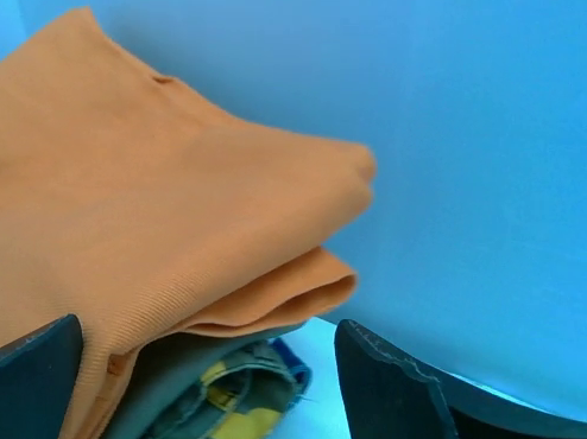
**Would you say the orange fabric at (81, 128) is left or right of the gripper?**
Left, I think.

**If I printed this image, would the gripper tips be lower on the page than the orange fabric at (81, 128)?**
Yes.

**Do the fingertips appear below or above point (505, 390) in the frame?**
The fingertips appear above point (505, 390) in the frame.

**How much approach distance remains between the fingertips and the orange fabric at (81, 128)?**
19.8 centimetres or so.

